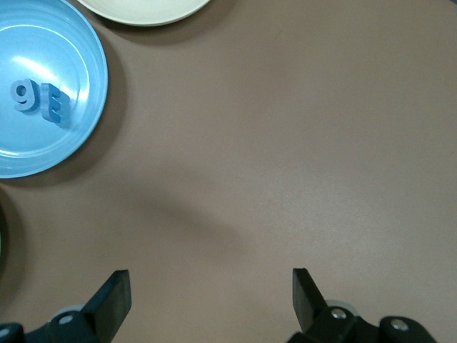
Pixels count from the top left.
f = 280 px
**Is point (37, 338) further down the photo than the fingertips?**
Yes

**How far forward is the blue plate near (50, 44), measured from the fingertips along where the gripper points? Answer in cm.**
15.9 cm

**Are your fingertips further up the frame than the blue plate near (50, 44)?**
No

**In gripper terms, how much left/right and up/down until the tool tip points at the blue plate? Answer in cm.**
Left: 18.4 cm / up: 18.3 cm

